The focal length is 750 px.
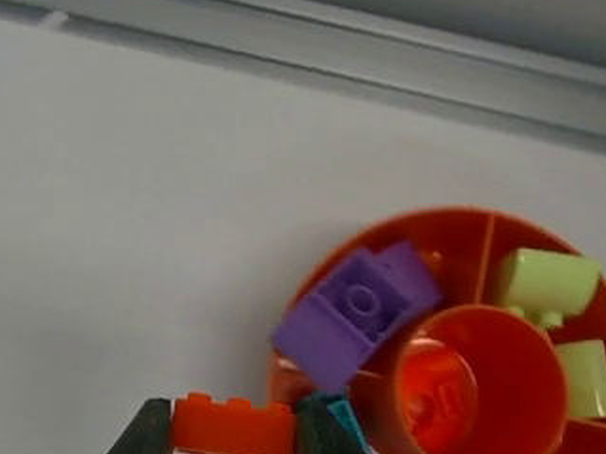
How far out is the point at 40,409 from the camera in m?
0.356

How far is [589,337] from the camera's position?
32.2 cm

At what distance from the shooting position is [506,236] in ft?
1.015

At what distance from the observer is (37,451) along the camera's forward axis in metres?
0.351

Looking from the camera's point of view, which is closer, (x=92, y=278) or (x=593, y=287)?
(x=593, y=287)

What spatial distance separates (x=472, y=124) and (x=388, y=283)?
17.3 cm

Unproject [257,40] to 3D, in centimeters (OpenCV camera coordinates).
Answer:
(-2.6, -10.3, 42.8)

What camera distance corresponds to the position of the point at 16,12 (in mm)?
420

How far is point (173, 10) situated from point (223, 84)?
0.190 feet

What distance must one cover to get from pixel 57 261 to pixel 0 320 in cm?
4.1

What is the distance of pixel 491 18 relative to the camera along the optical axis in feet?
1.450

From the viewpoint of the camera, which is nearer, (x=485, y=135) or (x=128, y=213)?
(x=128, y=213)

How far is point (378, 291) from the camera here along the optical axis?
29.3 cm

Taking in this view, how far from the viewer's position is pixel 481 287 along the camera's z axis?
0.980ft

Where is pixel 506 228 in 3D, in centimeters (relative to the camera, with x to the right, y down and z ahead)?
(8.1, 0.1, 30.6)

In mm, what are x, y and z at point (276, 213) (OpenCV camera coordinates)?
(-14, -6, 392)

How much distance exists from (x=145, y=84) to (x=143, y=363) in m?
0.148

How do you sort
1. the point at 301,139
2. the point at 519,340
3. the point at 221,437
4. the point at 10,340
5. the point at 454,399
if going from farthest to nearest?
1. the point at 301,139
2. the point at 10,340
3. the point at 454,399
4. the point at 519,340
5. the point at 221,437

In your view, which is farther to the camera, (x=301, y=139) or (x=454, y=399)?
(x=301, y=139)

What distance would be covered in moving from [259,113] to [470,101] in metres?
0.120

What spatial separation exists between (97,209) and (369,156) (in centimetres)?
14.5

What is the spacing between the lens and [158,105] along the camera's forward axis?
40.0 cm

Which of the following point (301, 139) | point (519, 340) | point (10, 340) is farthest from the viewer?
point (301, 139)
